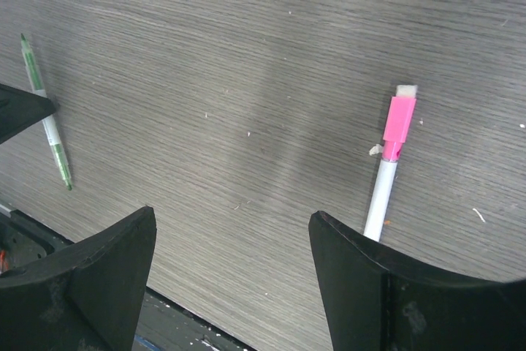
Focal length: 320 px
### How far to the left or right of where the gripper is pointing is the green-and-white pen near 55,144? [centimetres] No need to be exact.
left 17

